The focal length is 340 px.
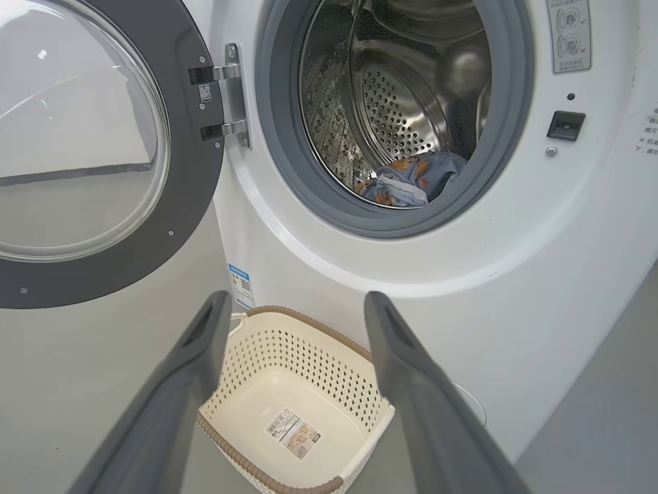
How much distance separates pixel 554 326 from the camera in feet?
1.127

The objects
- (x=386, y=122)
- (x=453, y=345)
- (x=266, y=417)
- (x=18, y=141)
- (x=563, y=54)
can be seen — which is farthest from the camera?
(x=386, y=122)

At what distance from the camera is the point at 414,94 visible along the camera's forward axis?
2.151ft

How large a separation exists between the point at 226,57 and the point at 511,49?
0.338 metres

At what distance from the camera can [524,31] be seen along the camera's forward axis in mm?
267

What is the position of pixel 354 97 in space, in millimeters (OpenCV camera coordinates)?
(48, -297, 680)

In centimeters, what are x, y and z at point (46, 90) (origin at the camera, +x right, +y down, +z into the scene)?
(-28.8, -16.1, 30.3)

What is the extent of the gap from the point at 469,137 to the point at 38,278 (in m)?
0.714

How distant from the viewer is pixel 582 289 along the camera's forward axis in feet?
1.028

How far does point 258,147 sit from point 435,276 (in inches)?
11.84

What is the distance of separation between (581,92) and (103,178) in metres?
0.474

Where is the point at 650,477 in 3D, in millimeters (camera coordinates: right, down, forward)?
(443, 318, 488)

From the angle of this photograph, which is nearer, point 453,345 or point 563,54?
point 563,54

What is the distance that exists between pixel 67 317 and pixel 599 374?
1075 millimetres

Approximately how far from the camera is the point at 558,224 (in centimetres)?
30.6

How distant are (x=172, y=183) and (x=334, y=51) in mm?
396

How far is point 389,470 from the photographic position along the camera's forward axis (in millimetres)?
480

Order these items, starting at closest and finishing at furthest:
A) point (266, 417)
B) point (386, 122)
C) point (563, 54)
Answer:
point (563, 54) → point (266, 417) → point (386, 122)

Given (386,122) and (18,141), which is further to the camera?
(386,122)

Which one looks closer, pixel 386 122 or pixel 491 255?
pixel 491 255

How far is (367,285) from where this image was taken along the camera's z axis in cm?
47.7

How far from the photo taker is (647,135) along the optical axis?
0.802ft

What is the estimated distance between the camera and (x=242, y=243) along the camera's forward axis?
23.78 inches
